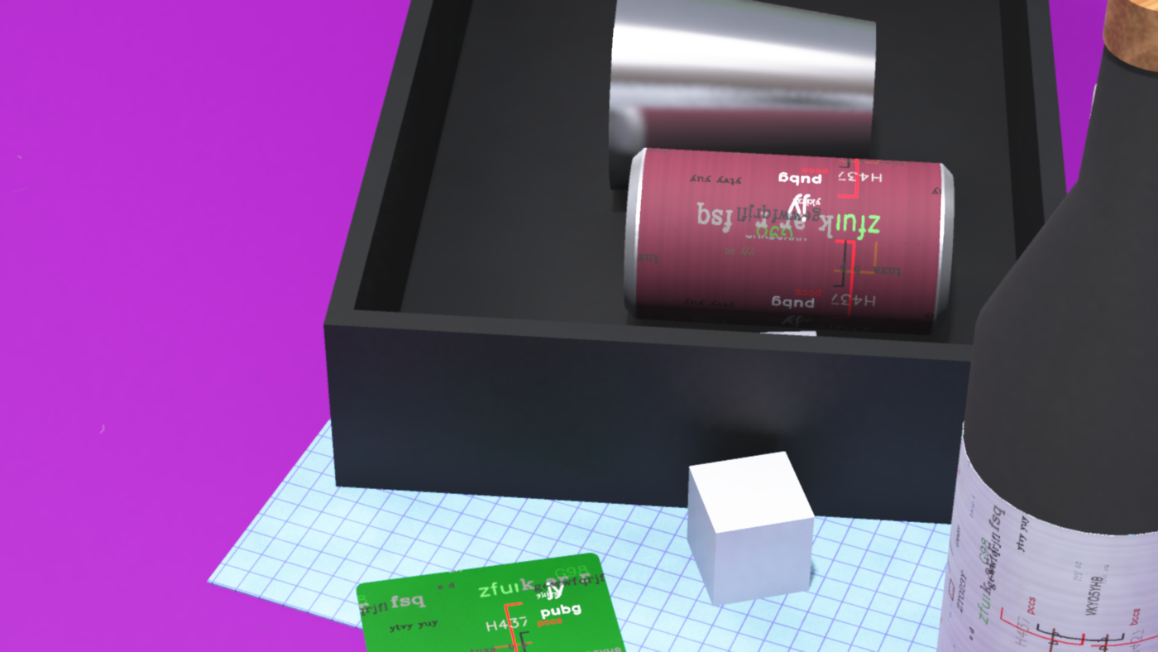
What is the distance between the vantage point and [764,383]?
0.907 m

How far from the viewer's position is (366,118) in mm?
1144

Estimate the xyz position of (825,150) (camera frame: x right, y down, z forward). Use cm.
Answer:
(9.9, -7.0, 105.2)

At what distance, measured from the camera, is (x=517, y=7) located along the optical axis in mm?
1209

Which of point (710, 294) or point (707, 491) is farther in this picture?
point (710, 294)

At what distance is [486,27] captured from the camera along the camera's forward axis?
1196 millimetres

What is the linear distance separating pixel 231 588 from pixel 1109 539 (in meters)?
0.333

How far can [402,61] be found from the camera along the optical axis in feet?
3.413

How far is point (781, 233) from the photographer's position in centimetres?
97.9

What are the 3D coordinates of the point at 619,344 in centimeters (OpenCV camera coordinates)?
(1.4, 0.6, 90.2)

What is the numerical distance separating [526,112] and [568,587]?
0.294 m

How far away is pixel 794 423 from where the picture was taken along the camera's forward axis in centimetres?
91.7

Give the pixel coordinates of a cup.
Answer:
(738,81)

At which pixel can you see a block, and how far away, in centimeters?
(749,529), 88.8 centimeters

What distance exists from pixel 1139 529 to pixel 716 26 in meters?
0.387

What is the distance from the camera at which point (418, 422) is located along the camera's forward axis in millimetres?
932

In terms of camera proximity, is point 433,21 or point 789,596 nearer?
point 789,596

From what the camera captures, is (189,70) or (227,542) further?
(189,70)

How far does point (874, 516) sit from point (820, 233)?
11.0 centimetres
